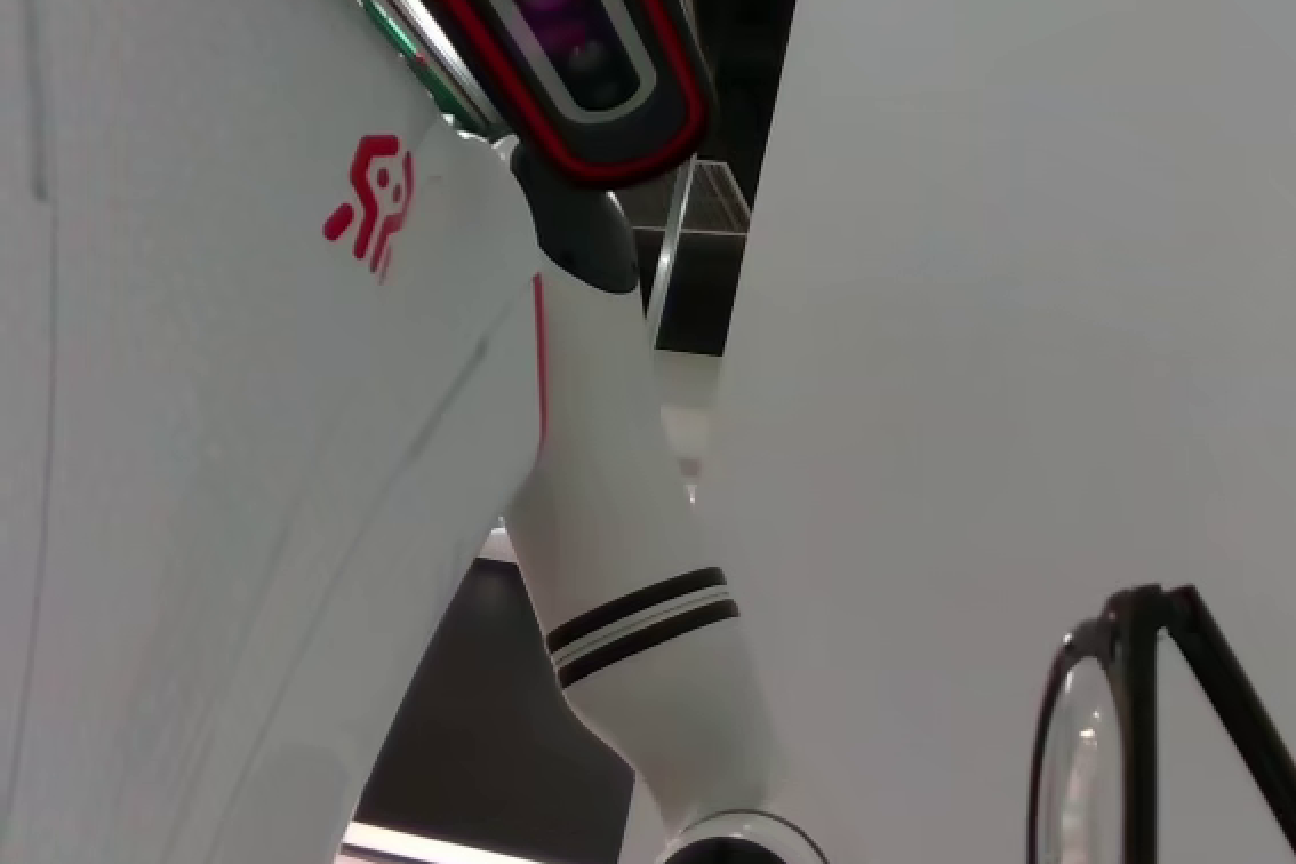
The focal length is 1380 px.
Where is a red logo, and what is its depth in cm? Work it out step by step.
Location: (382, 168)
Opposite edges: (355, 250), (395, 138)
Apparent span = √((395 - 355)² + (250 - 138)²) = 119 px
Real span ≈ 2.5 cm
Distance from the camera = focal length · real span / apparent span = 1380 · 2.5 / 119 = 29.0 cm
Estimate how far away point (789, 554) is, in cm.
75.0
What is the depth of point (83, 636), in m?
0.234
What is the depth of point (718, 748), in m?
0.475
